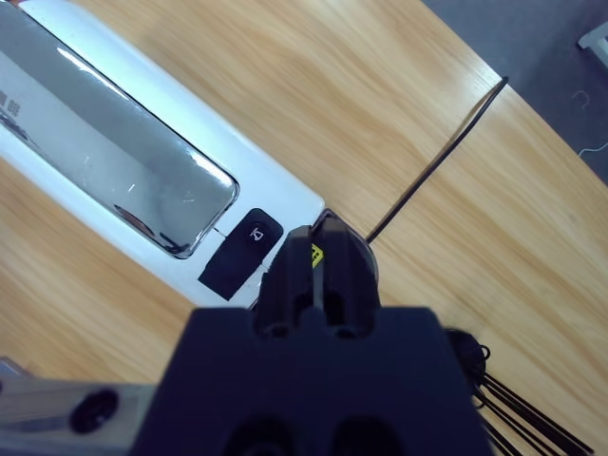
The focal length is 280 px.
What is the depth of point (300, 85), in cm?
35.7
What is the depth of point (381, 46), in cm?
36.3
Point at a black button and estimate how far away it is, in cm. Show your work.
Position in the image: (243, 249)
Endpoints: (213, 290), (269, 216)
Apparent size = sqrt((269 - 213)**2 + (290 - 216)**2) = 93 px
True size ~ 4.8 cm
Depth = focal length * true size / apparent size = 280 * 4.8 / 93 = 14.5 cm
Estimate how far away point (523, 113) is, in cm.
38.4
